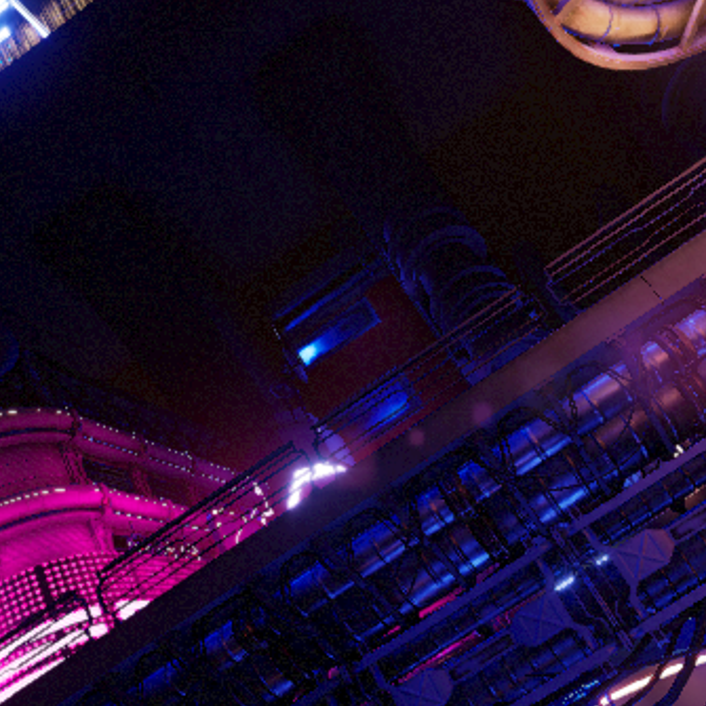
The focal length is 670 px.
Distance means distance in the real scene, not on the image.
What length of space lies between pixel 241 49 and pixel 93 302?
2614 cm

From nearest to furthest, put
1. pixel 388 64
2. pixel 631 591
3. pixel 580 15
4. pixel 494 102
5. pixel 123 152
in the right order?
pixel 631 591 < pixel 580 15 < pixel 123 152 < pixel 388 64 < pixel 494 102

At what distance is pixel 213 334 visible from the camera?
67281mm

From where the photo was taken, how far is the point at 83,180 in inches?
2547

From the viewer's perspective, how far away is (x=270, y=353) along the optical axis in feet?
258

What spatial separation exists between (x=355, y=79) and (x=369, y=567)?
189 feet

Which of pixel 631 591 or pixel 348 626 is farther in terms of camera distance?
pixel 348 626

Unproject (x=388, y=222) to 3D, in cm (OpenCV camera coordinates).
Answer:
(345, -1090, 5957)

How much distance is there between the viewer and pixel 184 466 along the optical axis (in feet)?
146

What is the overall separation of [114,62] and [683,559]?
2477 inches

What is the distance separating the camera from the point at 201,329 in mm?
67363

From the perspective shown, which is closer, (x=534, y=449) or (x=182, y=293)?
(x=534, y=449)

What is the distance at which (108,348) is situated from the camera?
269 ft

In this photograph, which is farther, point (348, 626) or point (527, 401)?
point (348, 626)

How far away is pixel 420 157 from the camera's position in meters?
64.0

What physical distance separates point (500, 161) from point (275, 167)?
80.5ft

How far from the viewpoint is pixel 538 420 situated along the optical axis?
1255cm

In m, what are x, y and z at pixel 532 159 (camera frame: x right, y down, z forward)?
(20.03, -20.94, 74.74)

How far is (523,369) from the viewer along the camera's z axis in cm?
1185

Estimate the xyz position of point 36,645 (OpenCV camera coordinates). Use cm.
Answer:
(-1199, 1141, 2676)

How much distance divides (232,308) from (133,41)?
84.7 feet

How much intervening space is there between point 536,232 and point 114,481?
165 feet

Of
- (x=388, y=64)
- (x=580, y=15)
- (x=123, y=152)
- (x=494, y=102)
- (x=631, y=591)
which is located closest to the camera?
(x=631, y=591)
